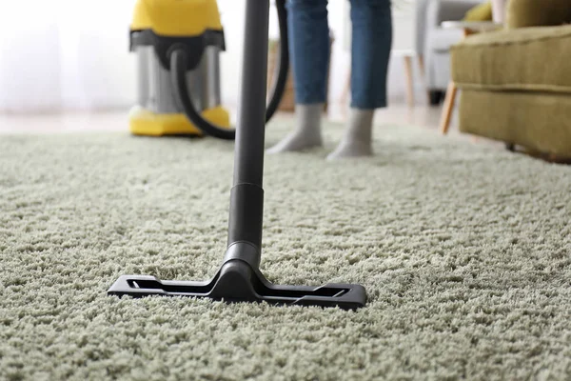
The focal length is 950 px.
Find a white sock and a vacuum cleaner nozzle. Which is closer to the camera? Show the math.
White sock: at (303, 130), depth ≈ 201.3 cm
Vacuum cleaner nozzle: at (243, 286), depth ≈ 114.2 cm
Depths: 114.2 < 201.3
Closer: vacuum cleaner nozzle
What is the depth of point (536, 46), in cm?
180.9
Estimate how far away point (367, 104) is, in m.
1.881
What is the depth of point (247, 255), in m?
1.150
